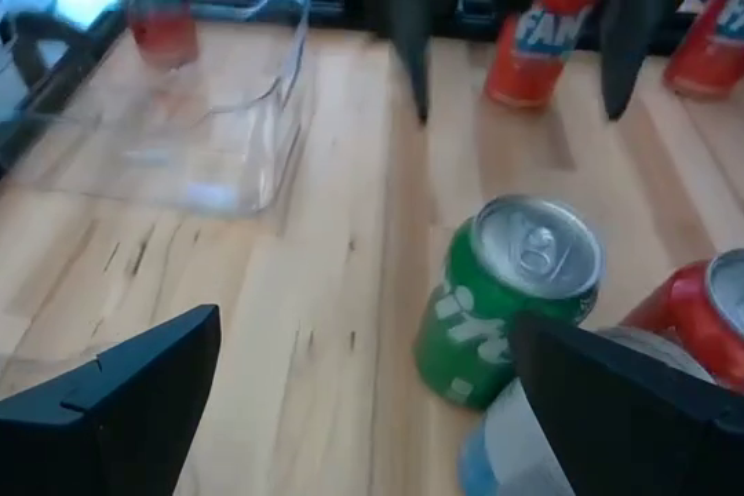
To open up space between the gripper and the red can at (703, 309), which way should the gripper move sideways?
left

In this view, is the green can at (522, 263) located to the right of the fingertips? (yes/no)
yes

